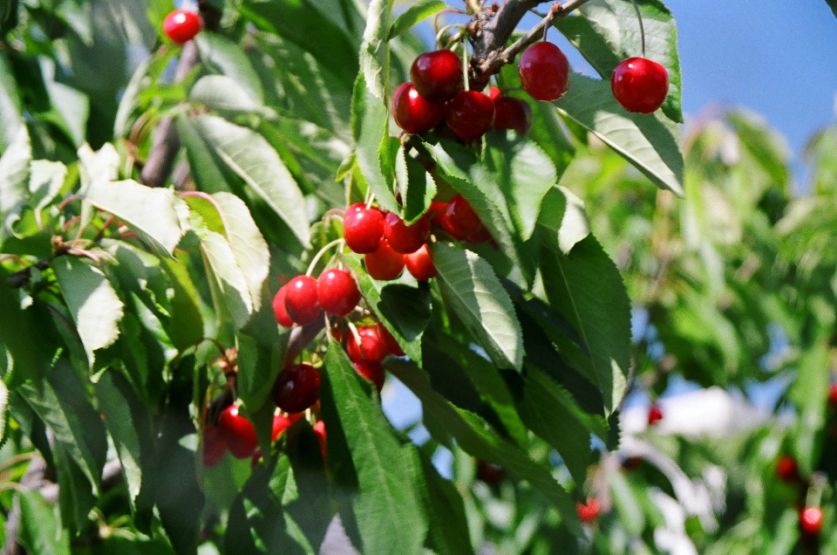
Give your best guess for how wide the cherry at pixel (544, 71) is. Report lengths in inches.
0.7 inches.
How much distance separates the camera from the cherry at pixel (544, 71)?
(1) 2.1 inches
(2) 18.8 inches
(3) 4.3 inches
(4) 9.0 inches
2
